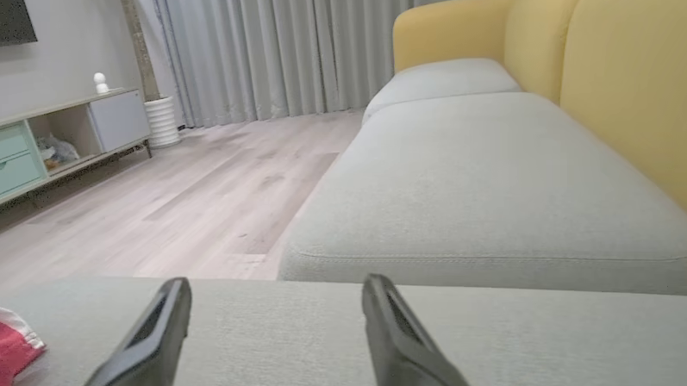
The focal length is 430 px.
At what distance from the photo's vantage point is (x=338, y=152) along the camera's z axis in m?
2.507

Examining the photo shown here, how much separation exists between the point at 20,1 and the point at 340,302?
9.646ft

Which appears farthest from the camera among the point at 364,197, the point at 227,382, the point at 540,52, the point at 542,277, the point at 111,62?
the point at 111,62

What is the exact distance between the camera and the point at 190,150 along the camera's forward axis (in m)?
3.089

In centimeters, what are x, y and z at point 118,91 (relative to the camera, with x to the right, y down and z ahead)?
(-149.4, -68.7, 275.7)

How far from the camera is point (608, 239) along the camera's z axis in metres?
0.566

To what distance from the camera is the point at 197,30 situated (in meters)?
3.786

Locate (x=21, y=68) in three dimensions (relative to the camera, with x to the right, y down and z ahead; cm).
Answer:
(-190.9, -76.4, 236.7)

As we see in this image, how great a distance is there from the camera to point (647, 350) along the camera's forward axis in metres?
0.323

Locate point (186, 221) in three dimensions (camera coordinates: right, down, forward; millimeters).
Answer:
(-662, 117, 1736)

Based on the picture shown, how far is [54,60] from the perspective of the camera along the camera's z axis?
2.616 metres

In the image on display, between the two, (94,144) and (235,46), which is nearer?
(94,144)

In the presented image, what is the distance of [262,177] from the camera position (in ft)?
7.233

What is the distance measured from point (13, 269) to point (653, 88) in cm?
199.1

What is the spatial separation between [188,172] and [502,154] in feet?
6.740

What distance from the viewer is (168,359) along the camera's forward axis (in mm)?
81

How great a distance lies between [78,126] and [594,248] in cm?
281.1

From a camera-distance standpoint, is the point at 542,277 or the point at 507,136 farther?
the point at 507,136

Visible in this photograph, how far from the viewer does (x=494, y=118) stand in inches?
44.75

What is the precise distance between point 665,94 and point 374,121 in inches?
28.91

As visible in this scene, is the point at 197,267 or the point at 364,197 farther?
the point at 197,267

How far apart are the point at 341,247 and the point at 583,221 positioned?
1.018 feet

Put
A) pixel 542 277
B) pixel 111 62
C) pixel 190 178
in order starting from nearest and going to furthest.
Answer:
pixel 542 277 → pixel 190 178 → pixel 111 62
